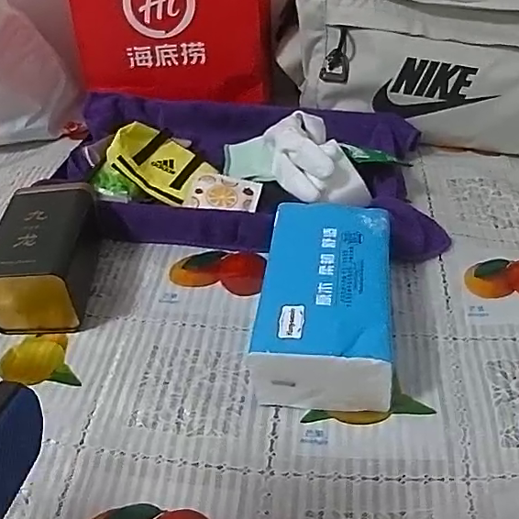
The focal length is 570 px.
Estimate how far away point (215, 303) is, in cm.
44.2
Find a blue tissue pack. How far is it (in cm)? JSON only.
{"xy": [324, 315], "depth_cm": 34.8}
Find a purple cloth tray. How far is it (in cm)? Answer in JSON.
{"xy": [212, 126], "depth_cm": 64.3}
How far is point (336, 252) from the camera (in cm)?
39.3
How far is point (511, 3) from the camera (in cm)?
56.4
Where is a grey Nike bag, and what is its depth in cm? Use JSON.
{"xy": [487, 71], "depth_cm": 57.6}
